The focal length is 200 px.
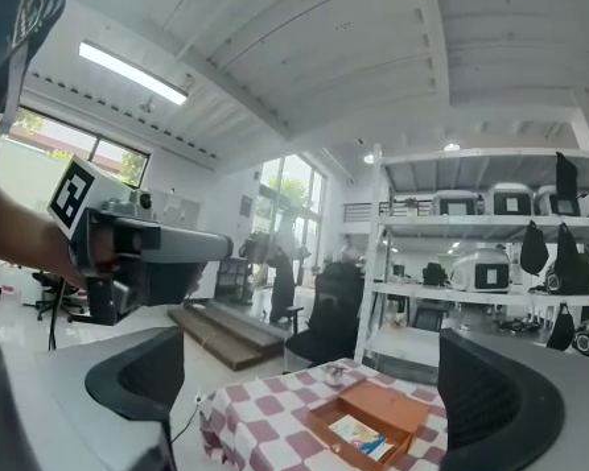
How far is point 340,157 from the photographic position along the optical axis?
563.1 cm

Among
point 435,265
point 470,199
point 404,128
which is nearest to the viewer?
point 470,199

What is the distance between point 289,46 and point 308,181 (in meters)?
4.964

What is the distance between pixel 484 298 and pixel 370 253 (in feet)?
2.264

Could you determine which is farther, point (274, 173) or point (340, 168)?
point (340, 168)

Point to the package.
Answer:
(359,436)

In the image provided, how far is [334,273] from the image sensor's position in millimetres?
1909

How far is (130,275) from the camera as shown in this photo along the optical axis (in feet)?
0.583

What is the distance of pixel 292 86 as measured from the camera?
71.79 inches

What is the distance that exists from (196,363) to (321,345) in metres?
1.229

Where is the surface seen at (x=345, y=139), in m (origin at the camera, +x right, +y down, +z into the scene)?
(0.601, -1.165, 2.215)

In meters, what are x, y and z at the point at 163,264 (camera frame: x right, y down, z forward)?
(-0.137, 0.030, 0.190)

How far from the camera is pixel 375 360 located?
1524 millimetres

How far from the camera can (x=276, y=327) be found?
2421 mm

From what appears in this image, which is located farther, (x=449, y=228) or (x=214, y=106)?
(x=214, y=106)

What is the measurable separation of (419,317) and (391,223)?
2.210 metres

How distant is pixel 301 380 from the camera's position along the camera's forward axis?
0.669 metres

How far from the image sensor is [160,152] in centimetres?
293.4
